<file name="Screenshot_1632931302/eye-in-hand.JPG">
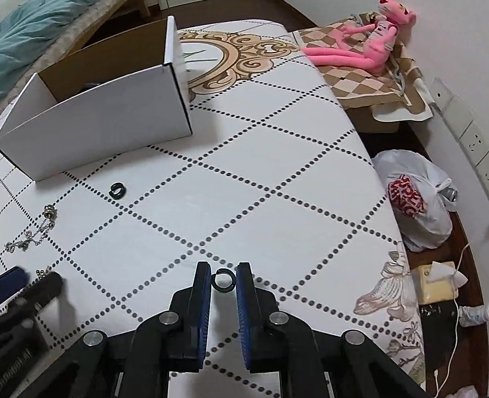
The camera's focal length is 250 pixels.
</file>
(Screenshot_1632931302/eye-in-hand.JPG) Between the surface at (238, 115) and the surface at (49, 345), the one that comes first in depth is the surface at (49, 345).
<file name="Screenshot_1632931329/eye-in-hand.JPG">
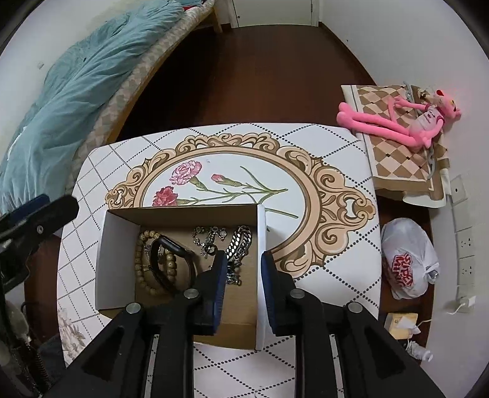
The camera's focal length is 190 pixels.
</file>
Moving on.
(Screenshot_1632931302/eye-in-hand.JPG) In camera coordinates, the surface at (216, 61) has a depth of 26 cm.
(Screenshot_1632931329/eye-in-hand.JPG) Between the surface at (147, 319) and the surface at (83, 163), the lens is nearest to the surface at (147, 319).
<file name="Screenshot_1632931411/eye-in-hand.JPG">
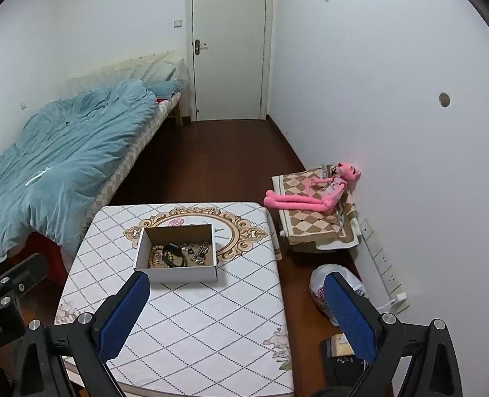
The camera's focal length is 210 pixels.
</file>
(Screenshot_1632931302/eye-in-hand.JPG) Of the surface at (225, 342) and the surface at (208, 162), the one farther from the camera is the surface at (208, 162).
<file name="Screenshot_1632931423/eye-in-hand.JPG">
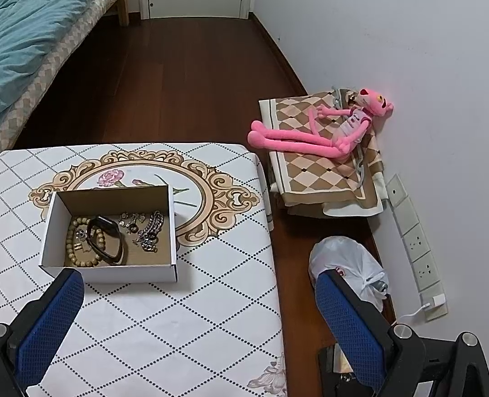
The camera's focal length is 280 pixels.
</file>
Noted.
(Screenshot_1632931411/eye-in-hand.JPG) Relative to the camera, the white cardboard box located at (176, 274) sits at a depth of 41 cm.
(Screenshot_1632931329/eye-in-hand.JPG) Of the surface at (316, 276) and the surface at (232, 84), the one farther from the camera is the surface at (232, 84).
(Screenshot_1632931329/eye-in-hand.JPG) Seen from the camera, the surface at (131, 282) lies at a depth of 20 cm.
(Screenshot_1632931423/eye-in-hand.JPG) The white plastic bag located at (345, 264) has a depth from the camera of 76 cm.
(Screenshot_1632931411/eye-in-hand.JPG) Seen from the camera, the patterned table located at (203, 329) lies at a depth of 36 cm.
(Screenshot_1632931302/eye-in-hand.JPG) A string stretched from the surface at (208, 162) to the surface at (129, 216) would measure 7 cm.
